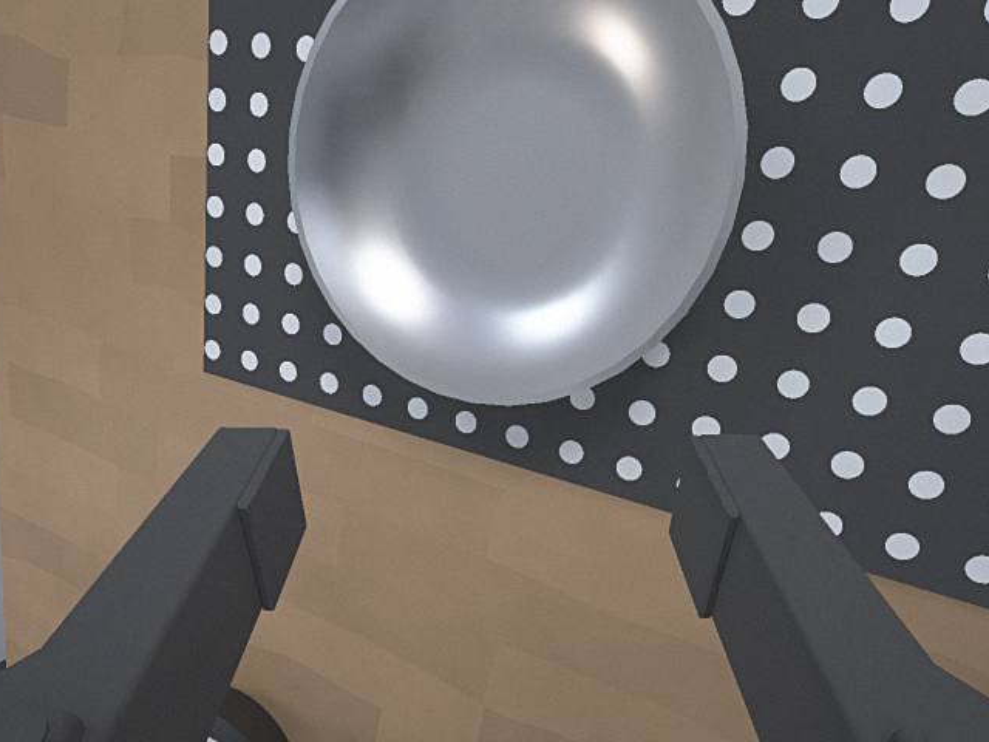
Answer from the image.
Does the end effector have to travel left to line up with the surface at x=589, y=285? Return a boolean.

False

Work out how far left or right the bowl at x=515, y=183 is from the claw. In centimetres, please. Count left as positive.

-0.9

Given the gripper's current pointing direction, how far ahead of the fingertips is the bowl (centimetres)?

14.5

